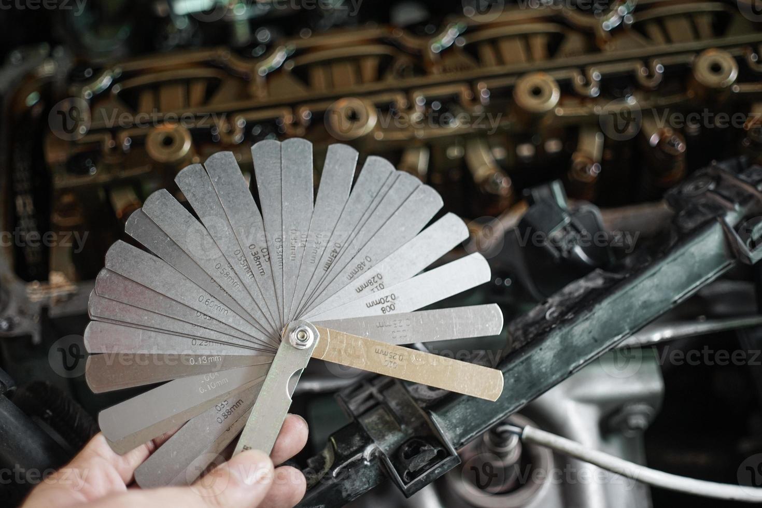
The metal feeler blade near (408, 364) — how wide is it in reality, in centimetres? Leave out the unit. 1.3
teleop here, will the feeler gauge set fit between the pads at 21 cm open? Yep
